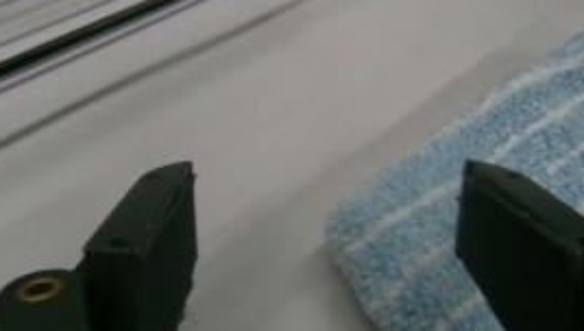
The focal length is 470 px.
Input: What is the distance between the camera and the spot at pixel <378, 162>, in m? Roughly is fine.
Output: 0.16 metres.
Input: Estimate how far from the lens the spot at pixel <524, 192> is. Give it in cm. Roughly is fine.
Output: 8 centimetres.
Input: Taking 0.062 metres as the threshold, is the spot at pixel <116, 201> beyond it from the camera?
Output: Yep.
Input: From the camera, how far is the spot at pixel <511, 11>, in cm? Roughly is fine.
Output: 21 centimetres.
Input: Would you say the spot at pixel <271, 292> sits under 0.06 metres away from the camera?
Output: Nope.
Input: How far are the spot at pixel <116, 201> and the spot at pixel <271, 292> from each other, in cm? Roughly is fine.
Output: 5 centimetres.
